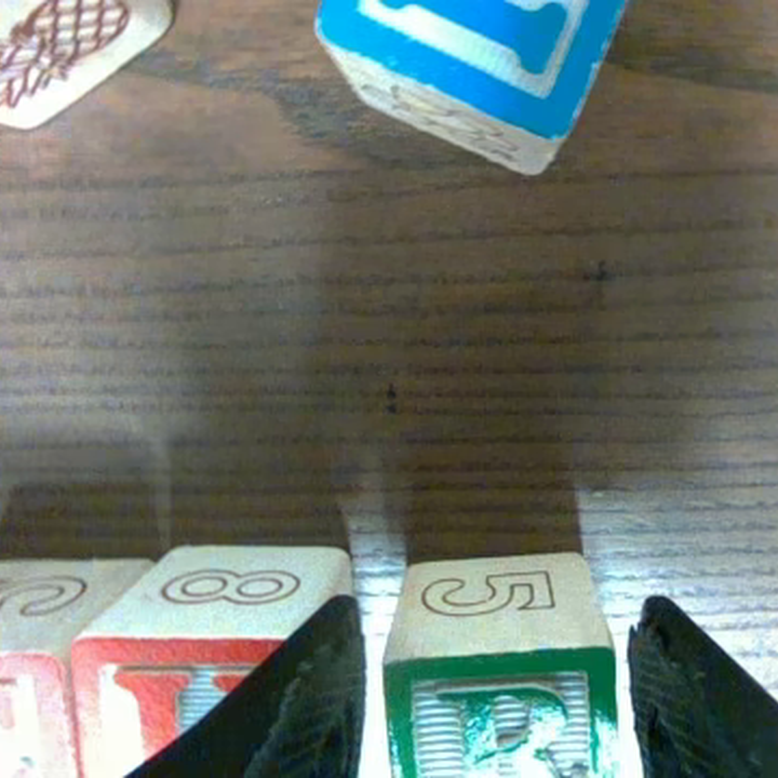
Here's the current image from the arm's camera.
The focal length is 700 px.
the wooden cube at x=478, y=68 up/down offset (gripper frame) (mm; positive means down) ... -70
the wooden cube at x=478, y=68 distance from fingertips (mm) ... 71
